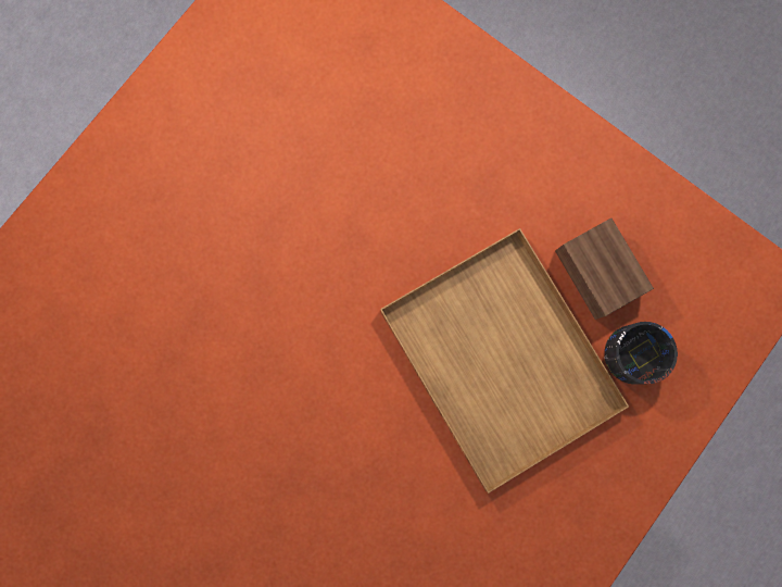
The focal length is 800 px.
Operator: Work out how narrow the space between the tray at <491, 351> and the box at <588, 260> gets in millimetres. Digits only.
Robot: 28
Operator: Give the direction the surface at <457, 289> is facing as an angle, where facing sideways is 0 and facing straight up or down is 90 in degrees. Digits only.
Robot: 90
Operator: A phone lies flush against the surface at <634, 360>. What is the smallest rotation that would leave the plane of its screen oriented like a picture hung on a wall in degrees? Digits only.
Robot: 90
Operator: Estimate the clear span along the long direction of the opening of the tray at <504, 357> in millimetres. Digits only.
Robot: 259
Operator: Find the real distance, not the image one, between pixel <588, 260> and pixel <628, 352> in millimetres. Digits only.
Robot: 135
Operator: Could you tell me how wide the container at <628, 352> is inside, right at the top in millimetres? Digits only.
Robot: 69
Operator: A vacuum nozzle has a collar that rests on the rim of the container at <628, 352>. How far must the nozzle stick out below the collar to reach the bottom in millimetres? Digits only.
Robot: 46
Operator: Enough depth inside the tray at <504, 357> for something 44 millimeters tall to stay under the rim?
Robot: No
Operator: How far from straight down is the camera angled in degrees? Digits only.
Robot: 8
